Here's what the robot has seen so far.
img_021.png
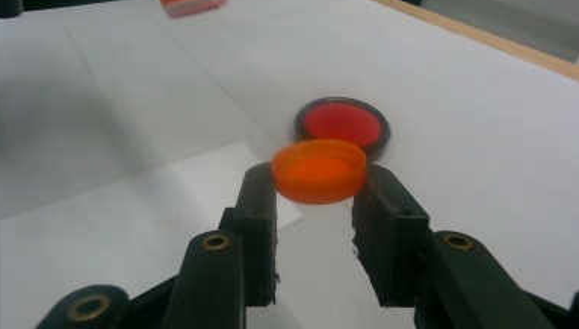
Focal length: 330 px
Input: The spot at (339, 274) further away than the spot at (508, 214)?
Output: nope
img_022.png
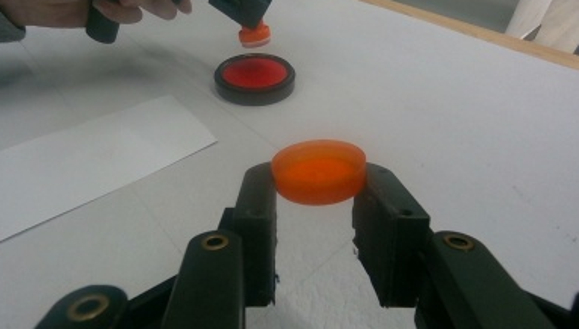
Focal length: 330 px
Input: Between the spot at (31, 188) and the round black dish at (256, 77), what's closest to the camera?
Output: spot at (31, 188)
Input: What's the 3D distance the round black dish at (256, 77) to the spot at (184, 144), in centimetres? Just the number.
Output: 8.7
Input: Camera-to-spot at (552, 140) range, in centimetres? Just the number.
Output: 24.1
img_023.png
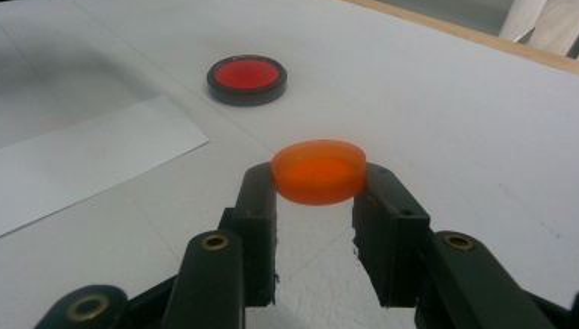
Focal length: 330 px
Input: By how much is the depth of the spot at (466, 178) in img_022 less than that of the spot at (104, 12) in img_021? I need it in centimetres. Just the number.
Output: 19.5
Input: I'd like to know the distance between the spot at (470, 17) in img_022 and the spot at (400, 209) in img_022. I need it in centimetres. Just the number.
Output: 174.3
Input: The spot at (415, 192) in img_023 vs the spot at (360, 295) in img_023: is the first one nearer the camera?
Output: nope
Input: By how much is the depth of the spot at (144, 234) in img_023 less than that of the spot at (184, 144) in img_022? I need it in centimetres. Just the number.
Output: 5.4
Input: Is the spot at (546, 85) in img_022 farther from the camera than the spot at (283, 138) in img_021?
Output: yep
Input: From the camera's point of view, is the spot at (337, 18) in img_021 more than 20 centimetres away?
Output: yep
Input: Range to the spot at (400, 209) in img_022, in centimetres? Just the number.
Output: 7.6
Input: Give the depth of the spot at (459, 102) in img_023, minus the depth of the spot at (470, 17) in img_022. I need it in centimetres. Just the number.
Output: -120.0
